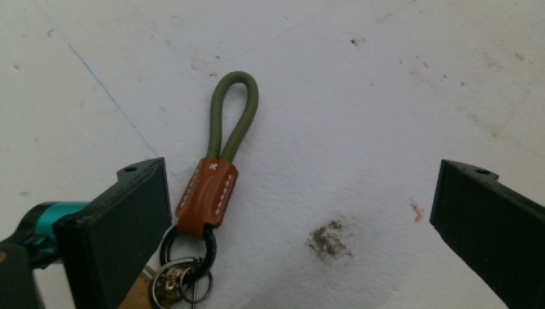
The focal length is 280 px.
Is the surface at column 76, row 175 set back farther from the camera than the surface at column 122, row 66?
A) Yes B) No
B
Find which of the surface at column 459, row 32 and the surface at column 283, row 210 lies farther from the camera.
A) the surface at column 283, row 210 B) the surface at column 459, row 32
B
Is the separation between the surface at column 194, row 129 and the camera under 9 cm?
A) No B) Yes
A
